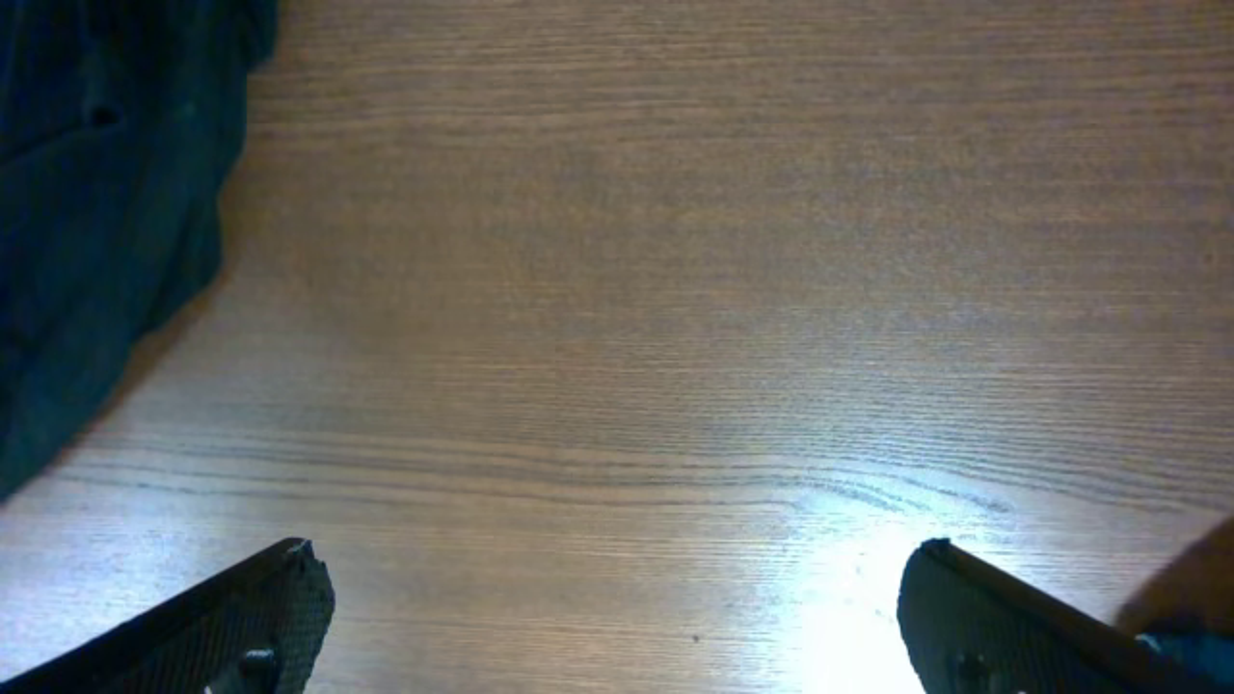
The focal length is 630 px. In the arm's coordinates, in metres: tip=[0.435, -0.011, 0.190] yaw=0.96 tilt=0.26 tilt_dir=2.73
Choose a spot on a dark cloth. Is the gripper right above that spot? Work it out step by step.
Dark cloth: at (122, 68)
Going straight down, the gripper lands at: (637, 346)
Gap right in the image ≈ -0.213 m
Gap up in the image ≈ 0.119 m
Image right, in the arm's axes = (cos(yaw), sin(yaw)) = (cos(0.96), sin(0.96)) = (0.574, 0.819)
Image up, in the arm's axes = (-sin(yaw), cos(yaw)) = (-0.819, 0.574)
Move = gap right * image right + gap up * image up = -0.213 * (0.574, 0.819) + 0.119 * (-0.819, 0.574) = (-0.220, -0.106) m
Target = tip + move = (0.435, -0.011) + (-0.220, -0.106) = (0.215, -0.117) m
Length of the move = sqrt((-0.220)^2 + (-0.106)^2) = 0.244 m
Lined up (within 0.02 m)? 0.244 >= 0.02, so no
